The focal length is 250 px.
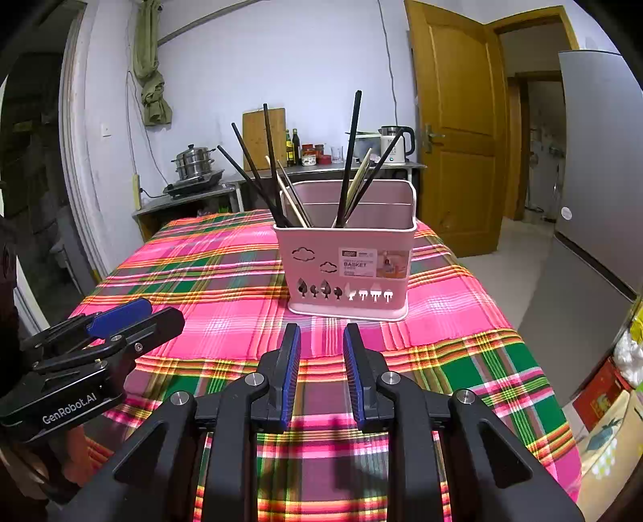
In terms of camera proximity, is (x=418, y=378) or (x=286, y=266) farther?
(x=286, y=266)

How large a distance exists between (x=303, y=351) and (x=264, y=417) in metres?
0.182

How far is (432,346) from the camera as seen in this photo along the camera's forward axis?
0.225m

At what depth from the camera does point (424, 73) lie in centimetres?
104.9

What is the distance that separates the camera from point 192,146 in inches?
49.93

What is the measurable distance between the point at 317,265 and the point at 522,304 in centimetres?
159.0

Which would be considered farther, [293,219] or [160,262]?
[160,262]

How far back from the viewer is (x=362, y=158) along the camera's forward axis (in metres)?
1.490

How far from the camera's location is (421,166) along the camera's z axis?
125.3cm

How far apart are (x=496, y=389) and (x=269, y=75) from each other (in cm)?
192.4

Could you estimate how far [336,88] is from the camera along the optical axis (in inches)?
54.63

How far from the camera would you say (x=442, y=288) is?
29.5 centimetres

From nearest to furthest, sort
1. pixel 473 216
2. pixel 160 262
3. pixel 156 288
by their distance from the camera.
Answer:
pixel 156 288
pixel 160 262
pixel 473 216

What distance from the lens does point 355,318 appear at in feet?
0.912

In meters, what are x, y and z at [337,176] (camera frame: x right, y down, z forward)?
(0.127, -0.642, 1.623)

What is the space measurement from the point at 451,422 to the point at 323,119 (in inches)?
71.00

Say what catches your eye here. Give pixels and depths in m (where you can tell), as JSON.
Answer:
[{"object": "pink basket", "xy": [350, 265], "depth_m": 0.250}, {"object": "wooden door", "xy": [454, 121], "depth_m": 1.203}, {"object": "chopsticks", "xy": [350, 157]}, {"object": "kettle", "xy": [400, 147]}]

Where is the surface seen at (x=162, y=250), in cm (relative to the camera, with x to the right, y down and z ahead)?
(-38.1, -4.6, 51.6)
